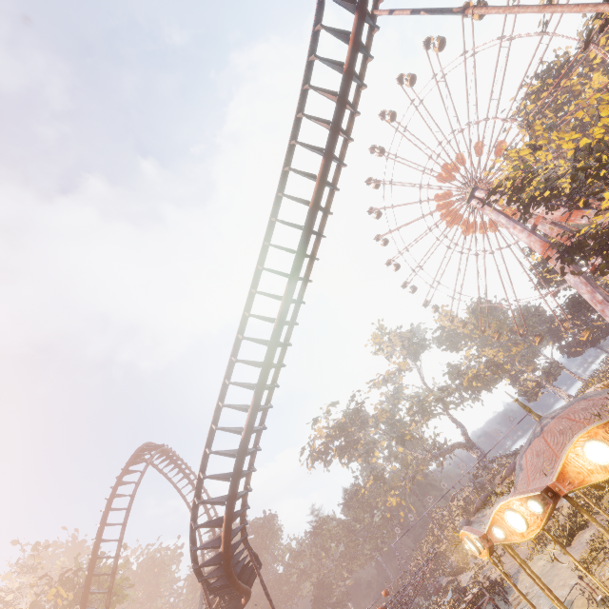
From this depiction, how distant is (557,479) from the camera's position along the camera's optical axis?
17.9ft

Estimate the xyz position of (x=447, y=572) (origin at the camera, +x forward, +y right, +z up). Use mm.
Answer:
(38281, 18004, -33676)

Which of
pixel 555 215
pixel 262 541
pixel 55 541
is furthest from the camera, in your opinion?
pixel 262 541

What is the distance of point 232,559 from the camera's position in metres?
12.9

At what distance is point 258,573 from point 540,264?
56223 millimetres

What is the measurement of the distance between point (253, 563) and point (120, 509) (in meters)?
14.1

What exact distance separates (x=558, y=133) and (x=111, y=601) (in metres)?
51.2

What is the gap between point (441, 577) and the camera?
39.3m

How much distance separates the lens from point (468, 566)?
33719mm

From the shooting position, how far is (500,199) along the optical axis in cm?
2612

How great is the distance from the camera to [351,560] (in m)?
65.2

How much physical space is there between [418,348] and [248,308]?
55.3 metres

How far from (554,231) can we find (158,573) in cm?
9581

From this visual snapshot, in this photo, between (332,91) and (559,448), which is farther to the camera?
(332,91)

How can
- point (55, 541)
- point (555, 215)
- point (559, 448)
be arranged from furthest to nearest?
point (55, 541) → point (555, 215) → point (559, 448)

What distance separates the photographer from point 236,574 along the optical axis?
13.1m

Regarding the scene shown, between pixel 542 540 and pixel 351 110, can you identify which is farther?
pixel 542 540

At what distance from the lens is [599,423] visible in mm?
5355

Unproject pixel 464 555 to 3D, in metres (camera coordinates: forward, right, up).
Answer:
(38.44, 20.24, -31.65)

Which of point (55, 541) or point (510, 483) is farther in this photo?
point (55, 541)

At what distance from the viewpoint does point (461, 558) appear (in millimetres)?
40250

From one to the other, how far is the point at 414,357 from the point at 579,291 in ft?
105

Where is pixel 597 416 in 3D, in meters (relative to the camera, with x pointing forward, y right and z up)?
(6.69, 6.43, -2.46)
